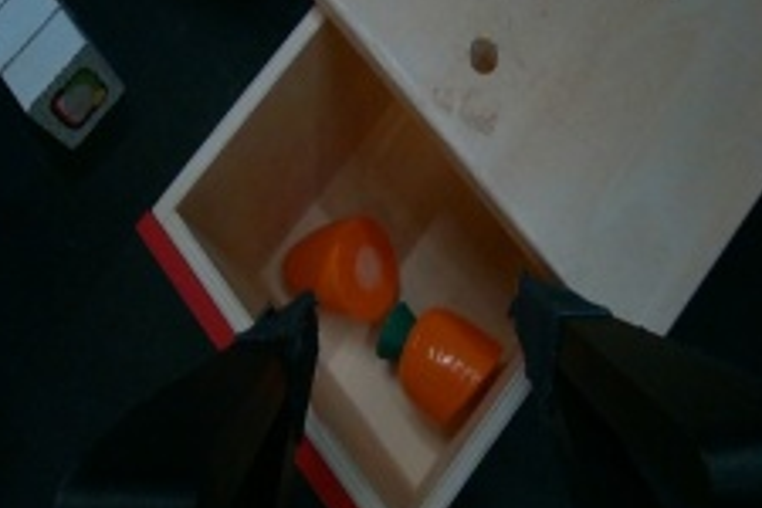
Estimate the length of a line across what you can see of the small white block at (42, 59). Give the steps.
Physical span ≈ 1.9 cm
Edge pixels: (28, 47), (59, 74)
Span in pixels = √((59 - 28)² + (74 - 47)²) = 41 px
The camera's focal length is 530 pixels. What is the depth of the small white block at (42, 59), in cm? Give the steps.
Distance = focal length · physical span / span in pixels = 530 · 1.9 / 41 = 24.6 cm
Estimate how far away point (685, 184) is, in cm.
14.7
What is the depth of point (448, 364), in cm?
21.3
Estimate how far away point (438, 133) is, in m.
0.156
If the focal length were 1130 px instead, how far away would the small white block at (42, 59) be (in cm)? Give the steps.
Distance = focal length · physical span / span in pixels = 1130 · 1.9 / 41 = 52.4 cm
